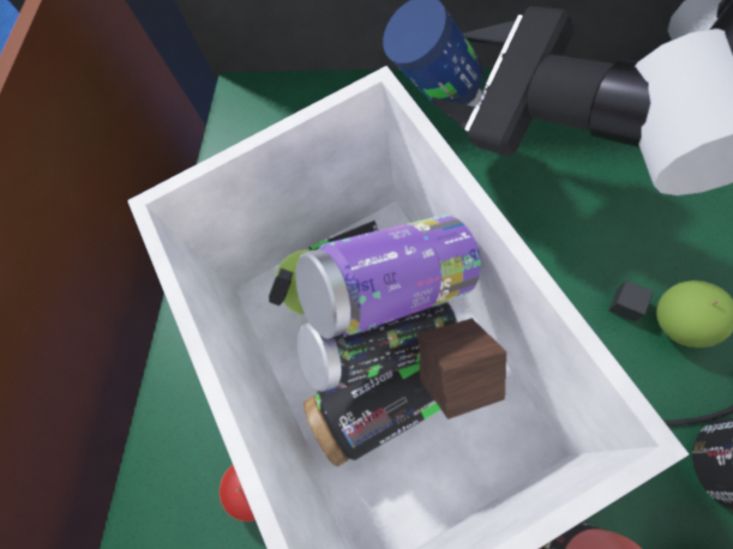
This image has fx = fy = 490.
Input: From where this photo was taken, how far away is the surface at <148, 508>?
A: 54 centimetres
B: 29 centimetres
Output: A
Input: From where this photo was taken, how far away is the surface at <374, 187>?
A: 90 centimetres
B: 59 centimetres
Output: B
Input: From where this photo was taken, how far away is the surface at <347, 411>?
A: 47 centimetres
B: 25 centimetres
Output: A
Input: From where this photo was taken, how far away is the block at <462, 367>?
A: 39 centimetres
B: 19 centimetres
Output: A
Input: From where this photo was taken, how far away is the surface at <678, 423>?
A: 51 centimetres
B: 27 centimetres
Output: A
